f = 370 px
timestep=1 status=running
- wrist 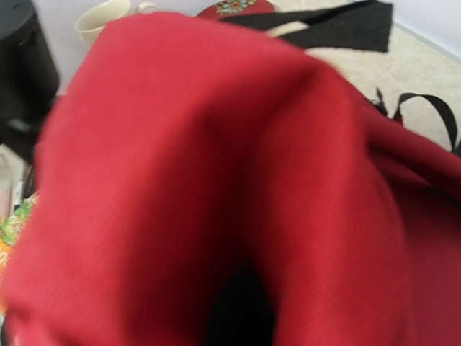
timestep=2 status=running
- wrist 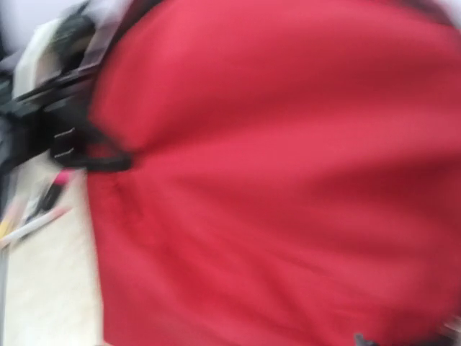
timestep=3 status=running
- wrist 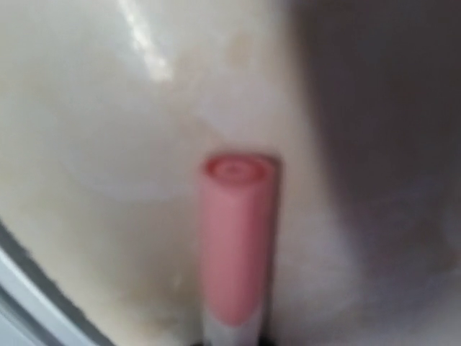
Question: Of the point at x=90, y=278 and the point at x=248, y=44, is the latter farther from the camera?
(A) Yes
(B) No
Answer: B

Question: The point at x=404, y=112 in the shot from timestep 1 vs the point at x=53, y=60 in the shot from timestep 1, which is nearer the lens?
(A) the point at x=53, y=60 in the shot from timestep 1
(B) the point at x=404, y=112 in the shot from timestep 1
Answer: A

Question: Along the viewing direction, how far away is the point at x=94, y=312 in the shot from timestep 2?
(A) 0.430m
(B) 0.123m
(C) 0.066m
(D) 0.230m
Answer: A

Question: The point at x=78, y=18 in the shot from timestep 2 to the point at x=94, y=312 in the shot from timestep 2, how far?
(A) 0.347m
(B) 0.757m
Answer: A

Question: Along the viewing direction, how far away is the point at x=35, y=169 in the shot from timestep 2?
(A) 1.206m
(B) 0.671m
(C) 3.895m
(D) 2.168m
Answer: B

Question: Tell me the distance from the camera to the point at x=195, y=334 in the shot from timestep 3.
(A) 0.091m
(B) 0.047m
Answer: A

